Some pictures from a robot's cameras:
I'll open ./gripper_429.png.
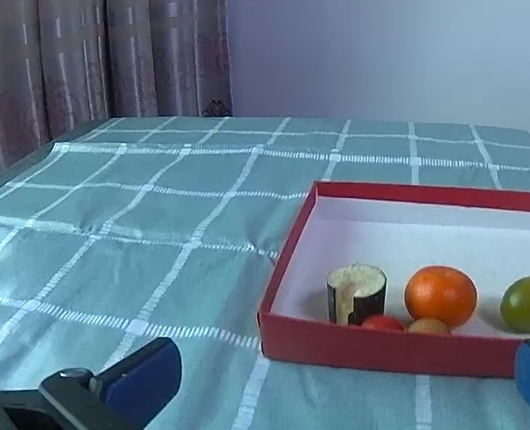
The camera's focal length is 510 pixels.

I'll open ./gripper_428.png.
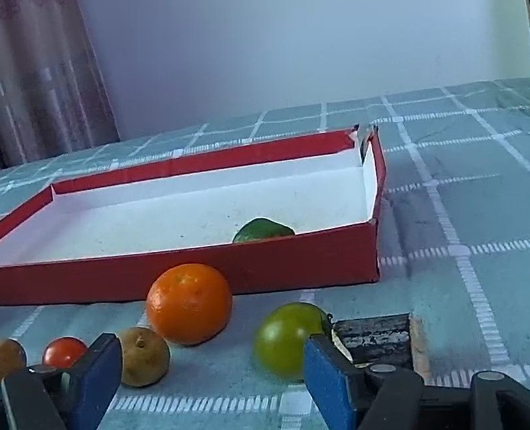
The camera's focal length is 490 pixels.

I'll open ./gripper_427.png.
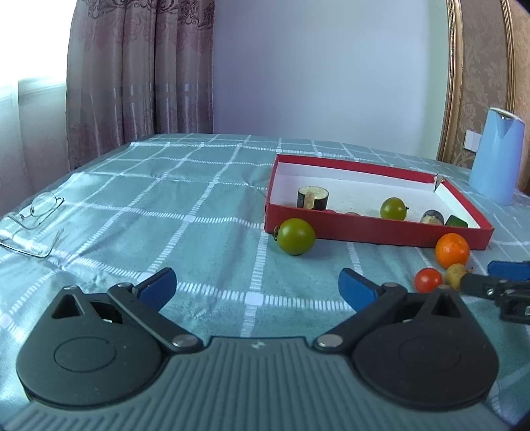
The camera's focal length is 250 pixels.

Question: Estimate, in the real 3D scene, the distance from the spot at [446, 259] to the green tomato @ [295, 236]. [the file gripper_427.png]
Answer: The vector from the spot at [446, 259] to the green tomato @ [295, 236] has a length of 16.8cm.

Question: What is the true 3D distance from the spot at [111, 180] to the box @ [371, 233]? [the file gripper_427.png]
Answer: In the real scene, the spot at [111, 180] and the box @ [371, 233] are separated by 39.4cm, point to point.

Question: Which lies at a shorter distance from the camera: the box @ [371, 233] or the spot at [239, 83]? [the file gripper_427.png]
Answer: Of the two, the box @ [371, 233] and the spot at [239, 83], the one nearest the camera is the box @ [371, 233].

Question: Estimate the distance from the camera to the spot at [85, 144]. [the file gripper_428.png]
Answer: The camera depth at the spot at [85, 144] is 144.7cm.

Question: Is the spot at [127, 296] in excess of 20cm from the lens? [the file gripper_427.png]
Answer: no

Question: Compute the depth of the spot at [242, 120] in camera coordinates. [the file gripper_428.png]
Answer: Measured from the camera, the spot at [242, 120] is 73.7cm away.

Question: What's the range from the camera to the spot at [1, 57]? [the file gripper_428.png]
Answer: Judging by eye, the spot at [1, 57] is 109.4cm from the camera.

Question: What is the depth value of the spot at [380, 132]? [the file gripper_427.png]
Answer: In camera coordinates, the spot at [380, 132] has a depth of 105.9cm.

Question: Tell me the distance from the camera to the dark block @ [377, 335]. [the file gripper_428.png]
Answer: The distance from the camera to the dark block @ [377, 335] is 17.5cm.

